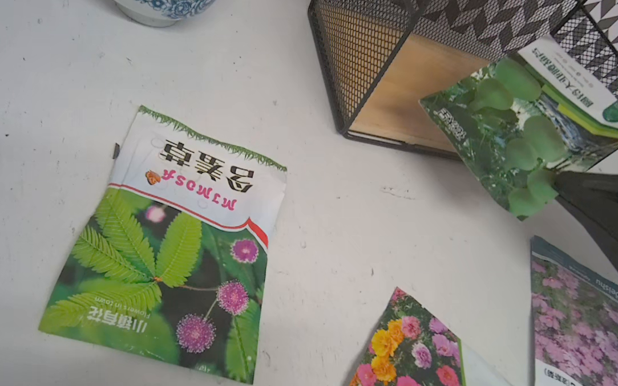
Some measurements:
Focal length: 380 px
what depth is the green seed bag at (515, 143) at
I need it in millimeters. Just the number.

326

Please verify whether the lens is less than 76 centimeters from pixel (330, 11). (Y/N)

Y

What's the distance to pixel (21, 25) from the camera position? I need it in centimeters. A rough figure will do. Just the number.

24

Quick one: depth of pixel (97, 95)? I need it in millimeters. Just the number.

240

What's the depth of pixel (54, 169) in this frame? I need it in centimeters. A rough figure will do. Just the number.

20

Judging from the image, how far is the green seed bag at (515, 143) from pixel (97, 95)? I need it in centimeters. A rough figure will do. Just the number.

30

